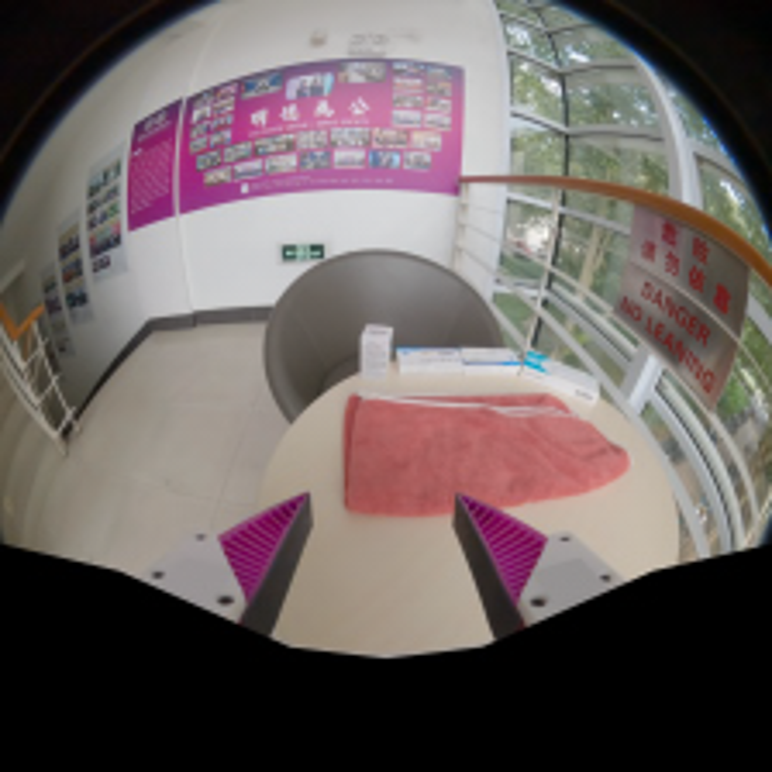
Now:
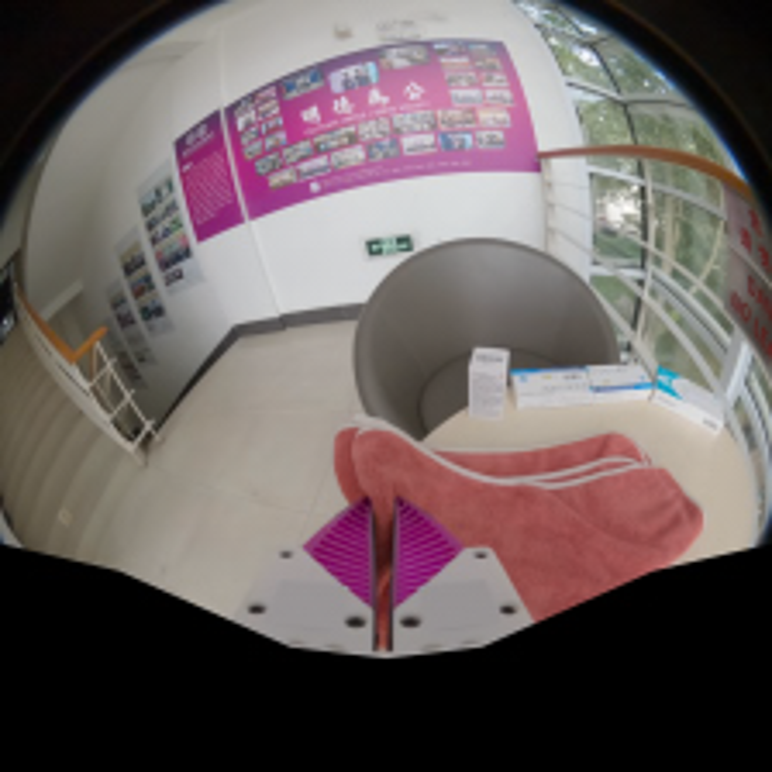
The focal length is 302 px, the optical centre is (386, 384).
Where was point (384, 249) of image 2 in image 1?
[297, 255]
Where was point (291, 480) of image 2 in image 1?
[199, 470]
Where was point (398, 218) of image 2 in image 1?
[315, 227]
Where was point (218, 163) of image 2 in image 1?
[165, 153]
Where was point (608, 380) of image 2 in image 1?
[478, 358]
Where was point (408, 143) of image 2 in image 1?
[339, 156]
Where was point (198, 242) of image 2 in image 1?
[128, 231]
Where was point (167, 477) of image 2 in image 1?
[86, 467]
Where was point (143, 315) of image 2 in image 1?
[68, 301]
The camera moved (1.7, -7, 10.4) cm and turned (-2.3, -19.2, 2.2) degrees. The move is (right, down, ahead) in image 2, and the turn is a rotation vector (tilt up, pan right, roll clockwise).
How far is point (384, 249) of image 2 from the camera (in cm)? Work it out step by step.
Match in image 1: (297, 255)
Lens distortion: too large to triangulate
Depth ≈ 207.3 cm
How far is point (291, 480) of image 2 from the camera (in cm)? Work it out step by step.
Match in image 1: (199, 470)
Lens distortion: too large to triangulate
Depth ≈ 129.6 cm
